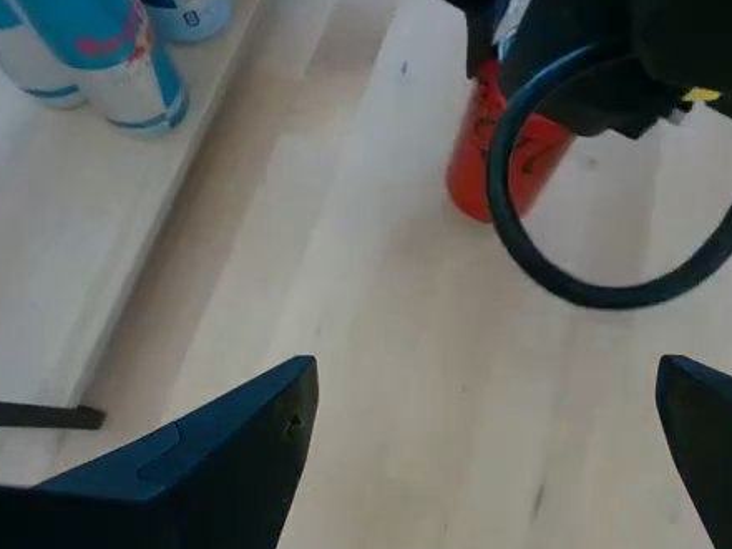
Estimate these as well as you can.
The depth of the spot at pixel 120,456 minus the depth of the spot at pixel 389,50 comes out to -36 cm.
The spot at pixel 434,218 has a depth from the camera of 38 cm.
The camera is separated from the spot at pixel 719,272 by 37 cm.
